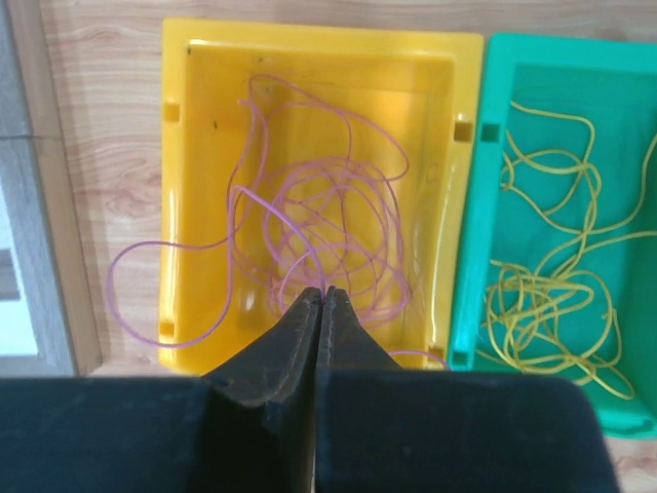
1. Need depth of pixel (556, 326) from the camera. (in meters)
It's about 0.241 m away.
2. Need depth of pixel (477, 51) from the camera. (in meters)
It's about 0.155 m away.
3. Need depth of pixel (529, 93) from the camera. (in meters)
It's about 0.208 m away.
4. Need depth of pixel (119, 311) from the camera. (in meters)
It's about 0.274 m away.
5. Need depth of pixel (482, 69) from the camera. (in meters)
It's about 0.157 m away.
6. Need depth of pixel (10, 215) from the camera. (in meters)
It's about 0.241 m away.
